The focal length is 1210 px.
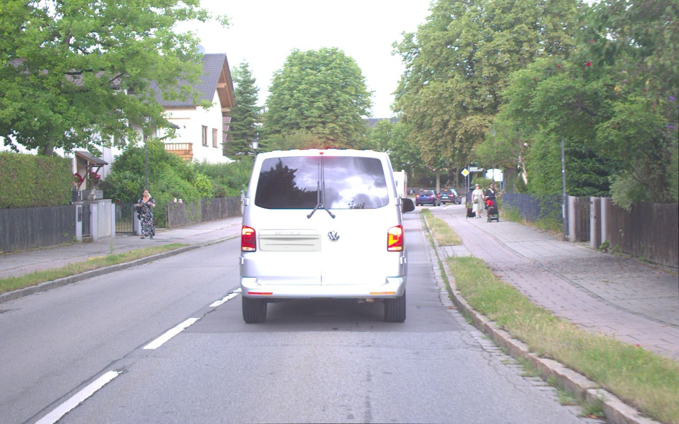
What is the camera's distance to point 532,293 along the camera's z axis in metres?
16.2

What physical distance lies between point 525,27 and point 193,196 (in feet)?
69.9

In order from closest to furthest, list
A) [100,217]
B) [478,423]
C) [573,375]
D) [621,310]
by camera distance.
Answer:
[478,423]
[573,375]
[621,310]
[100,217]

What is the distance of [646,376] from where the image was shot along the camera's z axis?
875cm

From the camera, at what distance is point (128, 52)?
98.9ft

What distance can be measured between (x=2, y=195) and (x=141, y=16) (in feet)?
19.9

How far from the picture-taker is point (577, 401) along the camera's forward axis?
855 cm

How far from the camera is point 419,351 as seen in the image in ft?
37.9

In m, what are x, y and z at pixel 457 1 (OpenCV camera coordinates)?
(6.31, -10.76, 63.74)

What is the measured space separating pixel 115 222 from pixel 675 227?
2049cm

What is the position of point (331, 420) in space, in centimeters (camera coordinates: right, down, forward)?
(-4, 139, 792)

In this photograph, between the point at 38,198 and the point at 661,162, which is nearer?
the point at 661,162

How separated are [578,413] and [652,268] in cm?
1260

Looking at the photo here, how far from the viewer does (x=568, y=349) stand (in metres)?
10.2

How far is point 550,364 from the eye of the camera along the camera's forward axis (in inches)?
386

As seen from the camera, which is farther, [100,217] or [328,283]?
[100,217]

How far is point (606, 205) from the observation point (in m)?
26.5

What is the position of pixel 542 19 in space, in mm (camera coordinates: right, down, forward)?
(10221, -9320, 60421)

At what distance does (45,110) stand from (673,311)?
66.6 feet

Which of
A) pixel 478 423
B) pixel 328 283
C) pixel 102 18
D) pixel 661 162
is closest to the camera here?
pixel 478 423

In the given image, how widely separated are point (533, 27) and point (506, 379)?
52.6m

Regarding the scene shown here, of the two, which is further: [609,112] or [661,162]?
[661,162]

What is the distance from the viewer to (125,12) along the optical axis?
3130 centimetres
